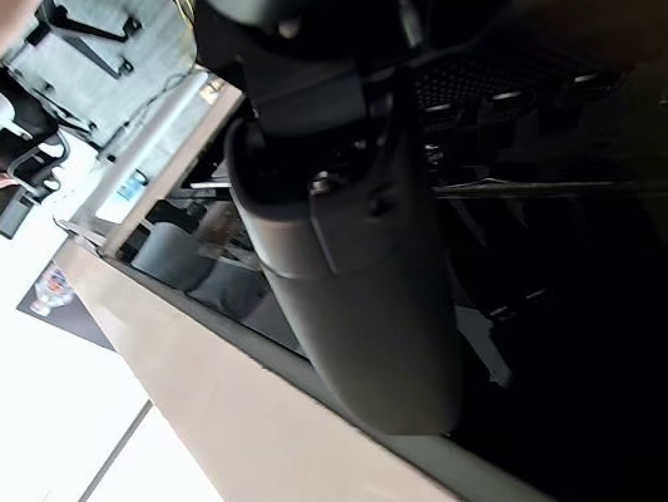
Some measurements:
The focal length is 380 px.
the point at (x=293, y=394) further than 50 millimeters from cam Answer: yes
How far apart, point to point, are the point at (x=199, y=279) and the point at (x=275, y=353)? Answer: 91 millimeters
If I'm looking through this camera, how far away is the point at (x=312, y=413)? Answer: 91 millimeters
